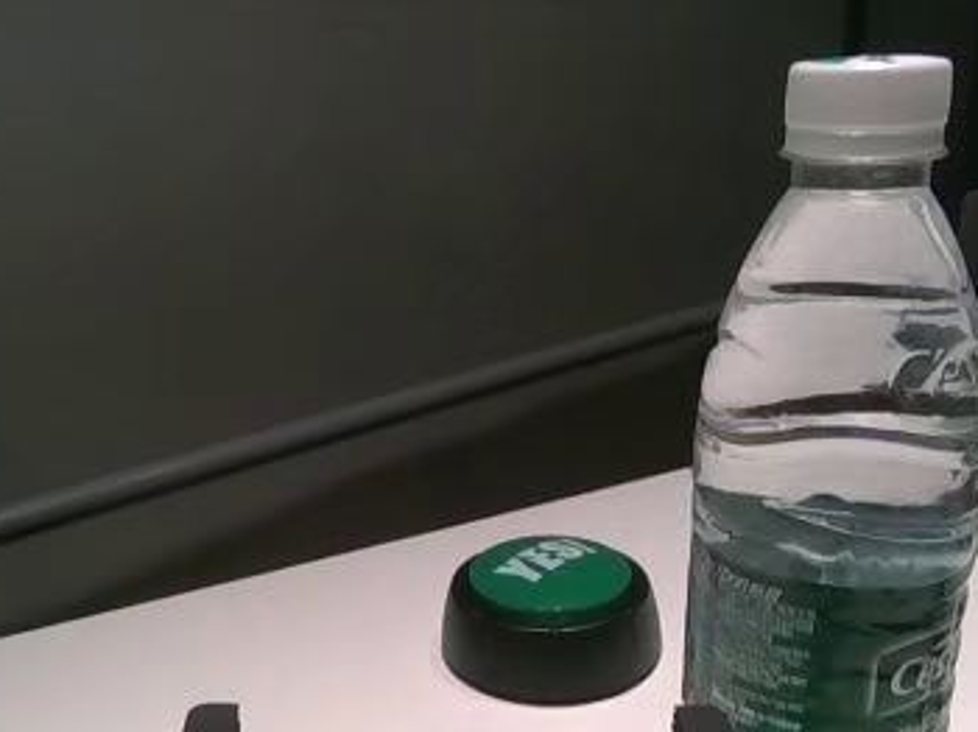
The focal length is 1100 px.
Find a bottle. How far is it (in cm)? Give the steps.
Pixel: (845, 392)
Endpoints: (693, 484), (975, 524)
Size in pixels = √((975 − 693)² + (524 − 484)²) = 285 px
True size ≈ 6.1 cm
Distance from the camera = focal length × true size / size in pixels = 1100 × 6.1 / 285 = 23.5 cm
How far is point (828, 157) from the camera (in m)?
0.220
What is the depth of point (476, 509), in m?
1.193
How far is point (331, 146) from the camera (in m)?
0.980
